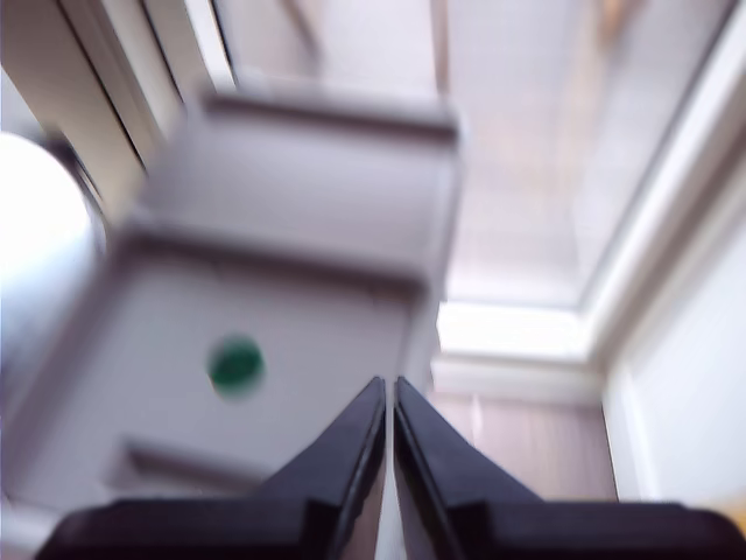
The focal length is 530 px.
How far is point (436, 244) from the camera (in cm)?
38.2
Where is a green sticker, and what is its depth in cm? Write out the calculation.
Location: (237, 362)
Edge pixels: (210, 373), (262, 356)
Size in pixels = √((262 − 210)² + (373 − 356)²) = 55 px
Actual size ≈ 3.4 cm
Depth = focal length × actual size ÷ size in pixels = 530 × 3.4 ÷ 55 = 32.8 cm
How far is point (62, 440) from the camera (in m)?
0.313
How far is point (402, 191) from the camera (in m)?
0.406
